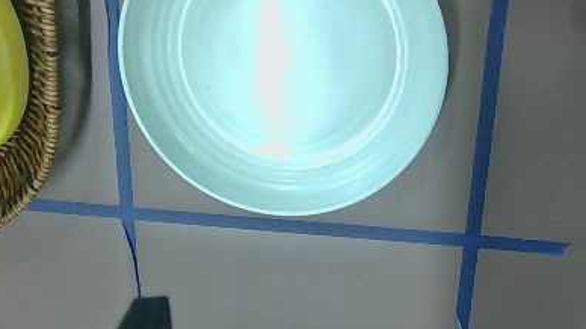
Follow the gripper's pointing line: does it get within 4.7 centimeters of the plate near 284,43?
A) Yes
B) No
B)
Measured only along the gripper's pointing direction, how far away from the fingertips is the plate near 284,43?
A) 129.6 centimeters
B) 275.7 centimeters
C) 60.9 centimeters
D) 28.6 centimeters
D)
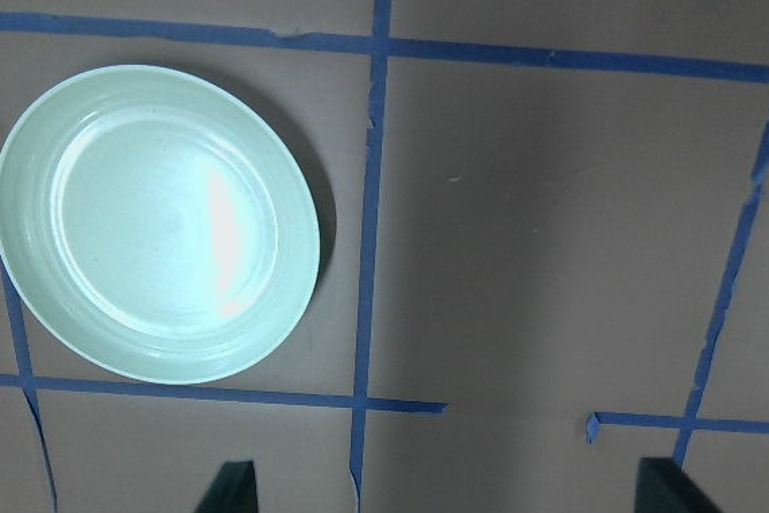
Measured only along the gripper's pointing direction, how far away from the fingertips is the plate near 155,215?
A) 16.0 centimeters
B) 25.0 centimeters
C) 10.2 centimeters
B)
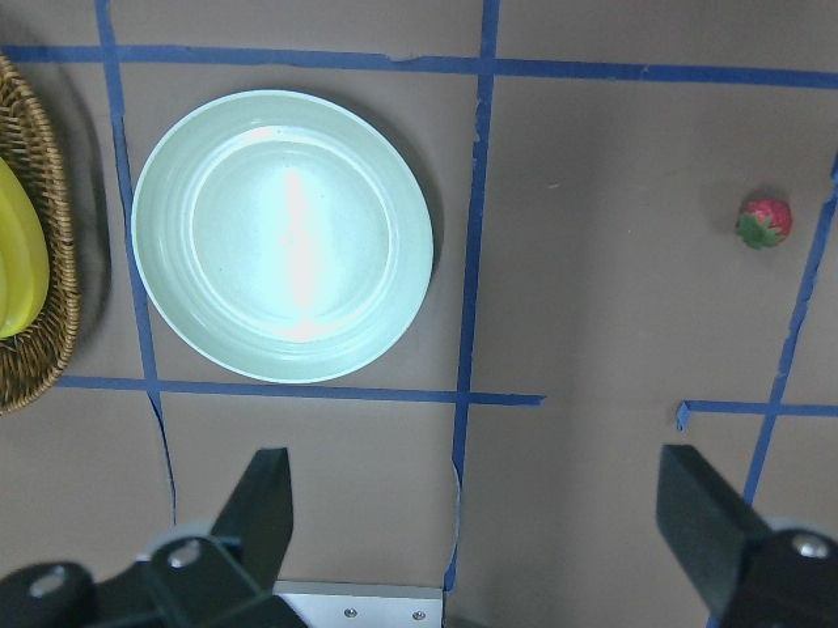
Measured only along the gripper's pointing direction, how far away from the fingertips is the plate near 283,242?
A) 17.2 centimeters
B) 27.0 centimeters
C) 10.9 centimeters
B)
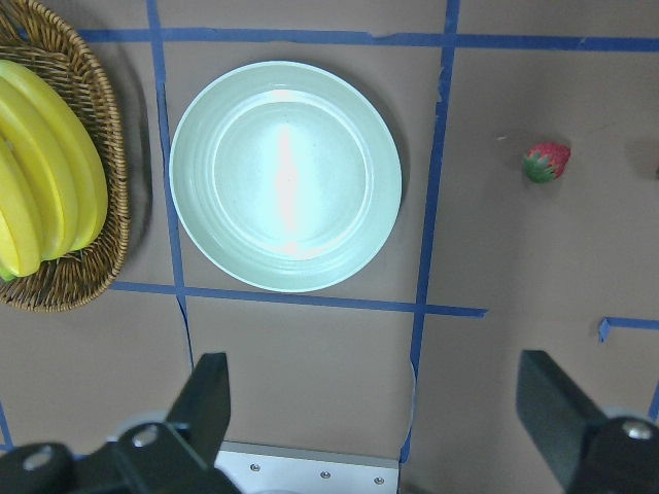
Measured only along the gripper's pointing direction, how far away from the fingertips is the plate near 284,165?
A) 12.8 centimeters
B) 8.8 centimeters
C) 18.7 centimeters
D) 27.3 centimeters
D)
